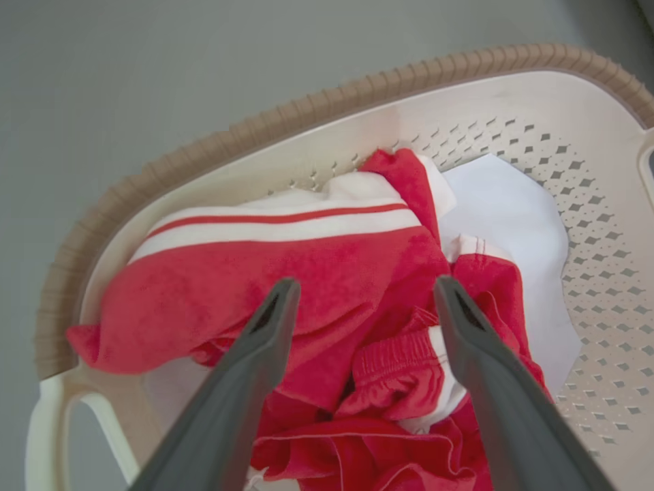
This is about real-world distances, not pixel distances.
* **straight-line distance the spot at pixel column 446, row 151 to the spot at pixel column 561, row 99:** 6.9 centimetres
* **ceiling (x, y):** not in view
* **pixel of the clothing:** column 332, row 265
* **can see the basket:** yes
